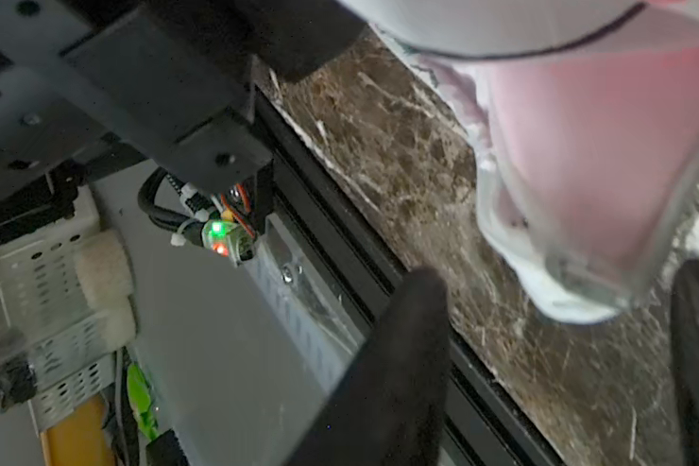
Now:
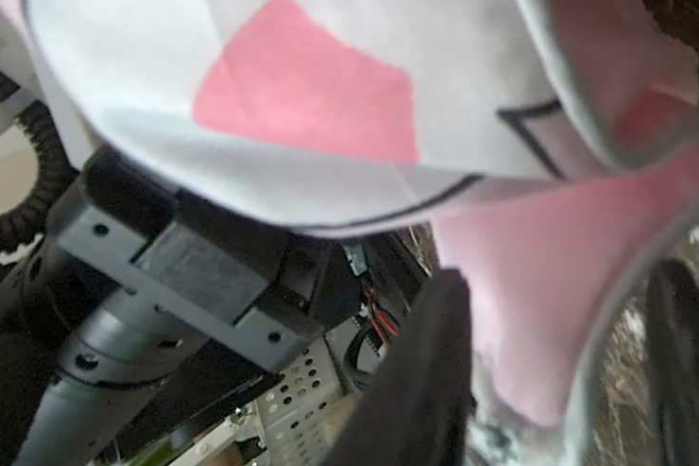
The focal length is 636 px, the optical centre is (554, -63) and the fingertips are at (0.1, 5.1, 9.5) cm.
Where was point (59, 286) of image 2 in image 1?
out of view
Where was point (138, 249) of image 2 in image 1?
[76, 39]
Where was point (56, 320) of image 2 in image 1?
out of view
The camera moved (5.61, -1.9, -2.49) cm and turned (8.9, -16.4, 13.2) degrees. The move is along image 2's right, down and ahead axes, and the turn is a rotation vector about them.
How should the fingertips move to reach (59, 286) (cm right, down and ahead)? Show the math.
In image 1: out of view, so can't triangulate
Depth by eye ≈ 17.1 cm
Right of the camera ≈ -13.4 cm
Down from the camera ≈ 8.8 cm
Offset = (right, down, depth) - fingertips = (-13.4, 8.8, 17.1) - (0.1, 5.1, 9.5) = (-13.5, 3.7, 7.6) cm
Between the fingers? no
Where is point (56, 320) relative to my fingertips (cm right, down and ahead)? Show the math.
In image 1: out of view, so can't triangulate
Depth by eye ≈ 17.0 cm
Right of the camera ≈ -13.4 cm
Down from the camera ≈ 9.6 cm
Offset = (right, down, depth) - fingertips = (-13.4, 9.6, 17.0) - (0.1, 5.1, 9.5) = (-13.5, 4.5, 7.5) cm
Between the fingers? no
